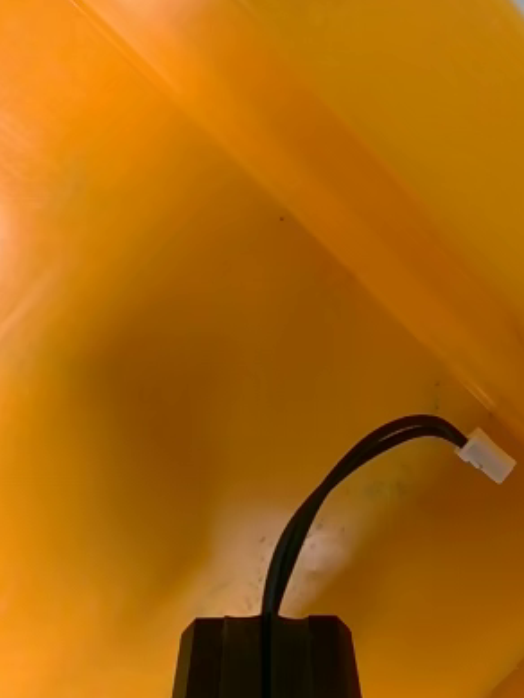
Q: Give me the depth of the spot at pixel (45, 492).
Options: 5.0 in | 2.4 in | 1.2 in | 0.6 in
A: 5.0 in
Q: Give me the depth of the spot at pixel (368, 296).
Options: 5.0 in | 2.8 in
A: 5.0 in
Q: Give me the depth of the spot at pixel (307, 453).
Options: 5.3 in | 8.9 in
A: 5.3 in
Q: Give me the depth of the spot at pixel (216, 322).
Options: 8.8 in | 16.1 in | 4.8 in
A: 4.8 in
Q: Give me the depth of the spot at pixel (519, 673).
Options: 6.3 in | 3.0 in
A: 6.3 in
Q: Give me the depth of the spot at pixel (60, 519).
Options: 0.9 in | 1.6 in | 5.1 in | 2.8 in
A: 5.1 in
